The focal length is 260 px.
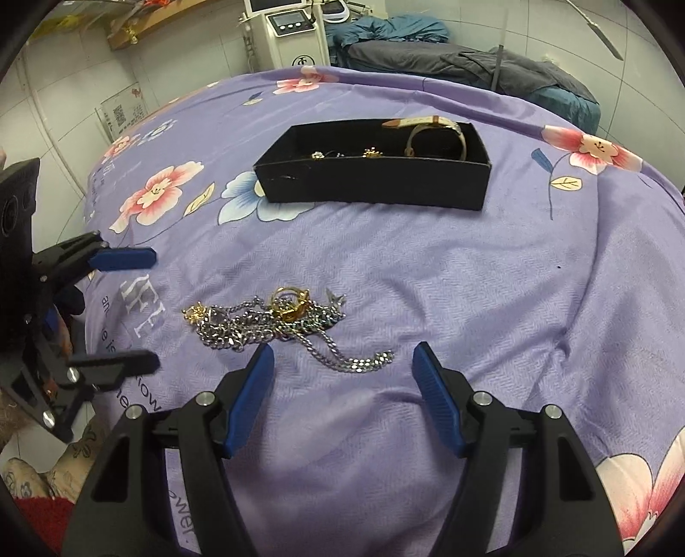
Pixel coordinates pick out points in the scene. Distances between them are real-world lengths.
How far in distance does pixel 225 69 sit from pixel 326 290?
201.4cm

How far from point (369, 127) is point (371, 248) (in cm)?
14.8

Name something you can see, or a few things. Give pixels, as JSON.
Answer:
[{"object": "white machine", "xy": [296, 34]}]

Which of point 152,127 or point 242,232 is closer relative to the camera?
point 242,232

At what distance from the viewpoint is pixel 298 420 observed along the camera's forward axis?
0.358 ft

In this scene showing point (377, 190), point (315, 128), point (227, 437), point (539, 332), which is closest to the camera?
point (227, 437)

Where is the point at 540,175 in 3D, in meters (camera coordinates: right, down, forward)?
(0.208, -0.108, 0.202)

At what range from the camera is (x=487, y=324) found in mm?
125

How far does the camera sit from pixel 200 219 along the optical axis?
0.241 metres

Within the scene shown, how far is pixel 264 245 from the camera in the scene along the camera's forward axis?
19.7 centimetres

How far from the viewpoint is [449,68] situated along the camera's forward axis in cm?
62.6

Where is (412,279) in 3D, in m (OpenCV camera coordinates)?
(0.043, 0.001, 0.156)

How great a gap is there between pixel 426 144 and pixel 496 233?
0.130 meters

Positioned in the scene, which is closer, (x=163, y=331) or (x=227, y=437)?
(x=227, y=437)

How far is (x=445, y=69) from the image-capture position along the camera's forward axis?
648 mm

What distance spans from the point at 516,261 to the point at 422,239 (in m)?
0.069

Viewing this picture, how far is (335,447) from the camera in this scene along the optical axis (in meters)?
0.098

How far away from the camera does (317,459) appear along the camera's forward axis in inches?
3.75
